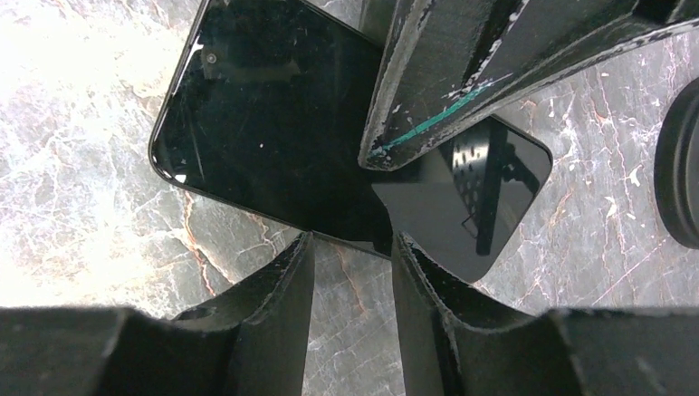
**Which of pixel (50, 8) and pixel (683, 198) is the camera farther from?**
Pixel (683, 198)

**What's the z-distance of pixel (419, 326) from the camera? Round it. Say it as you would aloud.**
Three inches

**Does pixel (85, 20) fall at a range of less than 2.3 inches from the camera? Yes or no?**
No

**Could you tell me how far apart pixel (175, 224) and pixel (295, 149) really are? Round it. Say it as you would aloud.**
Two inches

